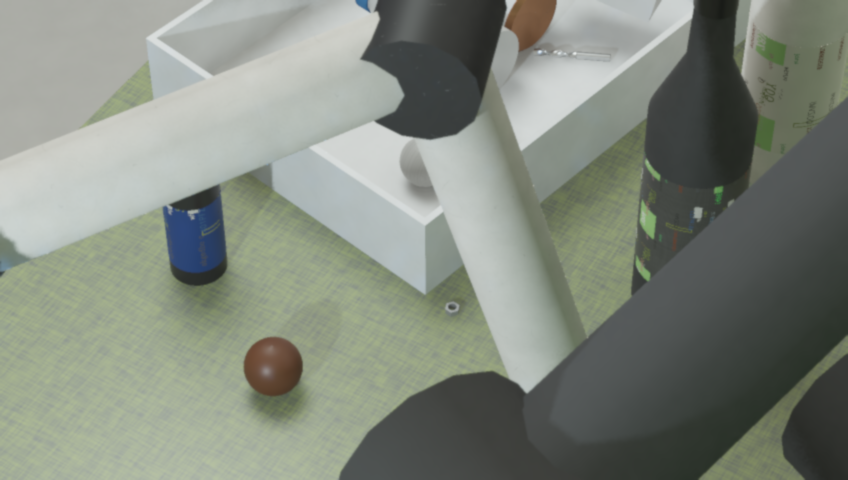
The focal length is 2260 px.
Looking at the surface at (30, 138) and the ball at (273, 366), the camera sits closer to the ball at (273, 366).
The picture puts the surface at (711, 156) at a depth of 1.54 metres.
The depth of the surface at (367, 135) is 1.81 metres.
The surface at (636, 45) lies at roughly 1.88 metres from the camera.
